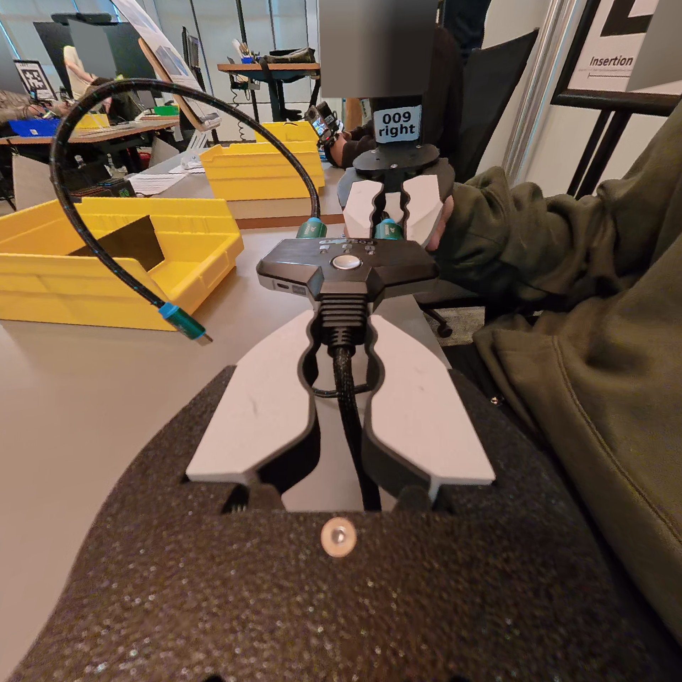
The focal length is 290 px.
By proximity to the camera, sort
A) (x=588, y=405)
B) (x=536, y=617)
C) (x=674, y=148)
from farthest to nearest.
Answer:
(x=674, y=148)
(x=588, y=405)
(x=536, y=617)

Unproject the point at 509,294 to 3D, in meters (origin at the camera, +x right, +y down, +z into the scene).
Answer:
(0.230, -0.064, 0.391)

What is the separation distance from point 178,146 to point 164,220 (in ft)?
14.511

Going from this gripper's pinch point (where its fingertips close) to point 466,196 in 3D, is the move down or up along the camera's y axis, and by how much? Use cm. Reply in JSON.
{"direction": "up", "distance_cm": 14.3}

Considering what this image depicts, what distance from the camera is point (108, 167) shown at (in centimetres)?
336.2

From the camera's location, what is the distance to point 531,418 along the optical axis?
0.863ft

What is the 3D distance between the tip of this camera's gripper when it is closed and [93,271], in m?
0.310

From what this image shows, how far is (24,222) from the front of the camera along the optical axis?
41.4cm

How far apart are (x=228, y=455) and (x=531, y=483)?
6.7 centimetres

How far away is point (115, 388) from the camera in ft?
0.961

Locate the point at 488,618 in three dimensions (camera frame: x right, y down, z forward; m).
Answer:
(0.021, 0.039, 0.041)

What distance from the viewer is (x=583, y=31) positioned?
501 millimetres

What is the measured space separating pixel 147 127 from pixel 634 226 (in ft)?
13.426

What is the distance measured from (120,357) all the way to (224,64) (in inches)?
109.09

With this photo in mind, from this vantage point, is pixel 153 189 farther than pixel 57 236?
Yes

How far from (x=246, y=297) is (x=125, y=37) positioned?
662.5 cm

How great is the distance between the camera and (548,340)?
27.1 cm

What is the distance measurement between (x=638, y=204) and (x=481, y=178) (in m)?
0.152

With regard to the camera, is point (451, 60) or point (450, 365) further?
point (451, 60)

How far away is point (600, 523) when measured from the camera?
0.195 metres

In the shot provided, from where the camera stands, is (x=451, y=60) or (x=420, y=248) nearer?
(x=420, y=248)

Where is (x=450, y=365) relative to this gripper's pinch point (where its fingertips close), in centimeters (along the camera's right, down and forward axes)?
(11.9, 3.7, 16.7)

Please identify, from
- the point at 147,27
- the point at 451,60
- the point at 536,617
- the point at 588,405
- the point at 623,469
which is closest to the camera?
the point at 536,617

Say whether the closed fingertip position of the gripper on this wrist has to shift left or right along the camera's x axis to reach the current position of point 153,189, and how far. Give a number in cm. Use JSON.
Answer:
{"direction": "left", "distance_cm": 55.9}

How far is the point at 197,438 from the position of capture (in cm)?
7.0

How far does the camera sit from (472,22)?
55.04 inches

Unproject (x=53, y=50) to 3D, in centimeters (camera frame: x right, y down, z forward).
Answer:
(-441.1, -445.5, 439.0)
